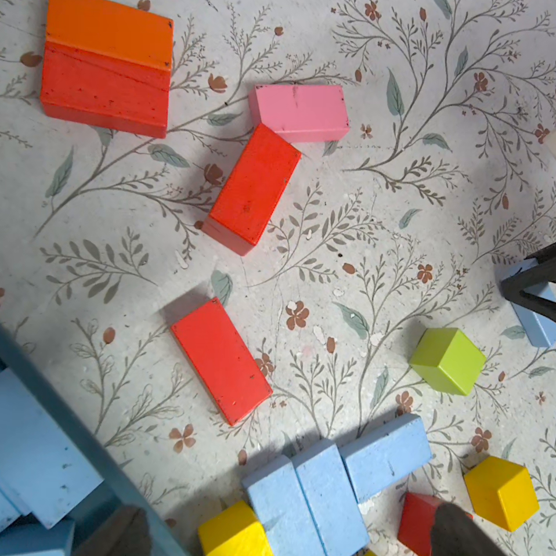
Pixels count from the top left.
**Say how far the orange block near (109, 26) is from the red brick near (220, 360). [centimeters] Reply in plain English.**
16.8 centimetres or so.

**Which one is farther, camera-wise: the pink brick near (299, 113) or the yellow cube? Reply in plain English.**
Probably the pink brick.

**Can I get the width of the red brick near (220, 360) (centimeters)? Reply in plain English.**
About 2.9 centimetres.

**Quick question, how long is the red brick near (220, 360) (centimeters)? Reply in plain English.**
It's 5.8 centimetres long.

